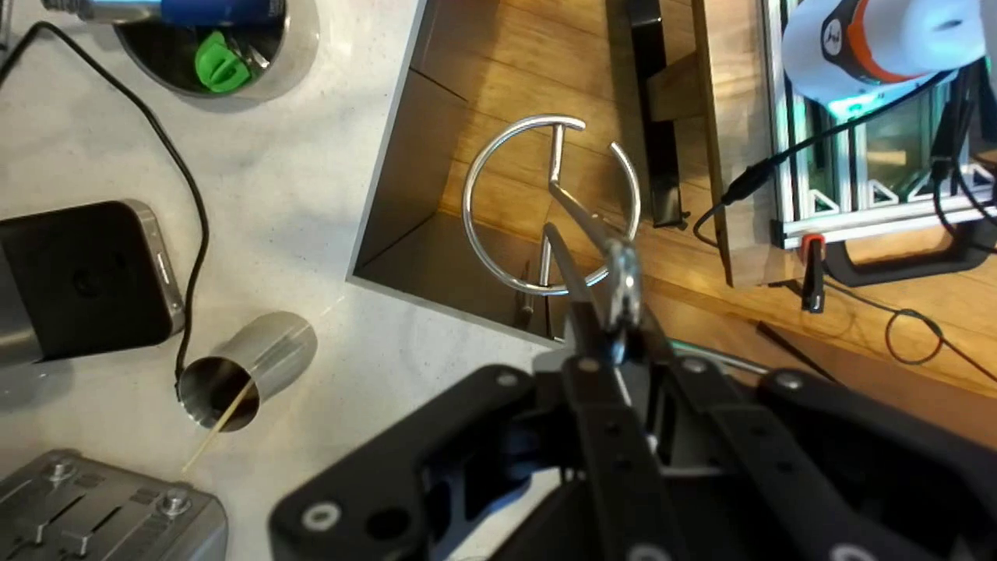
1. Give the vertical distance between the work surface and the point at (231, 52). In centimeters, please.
5.3 cm
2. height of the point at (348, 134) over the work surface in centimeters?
0.0 cm
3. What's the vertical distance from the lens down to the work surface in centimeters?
66.4 cm
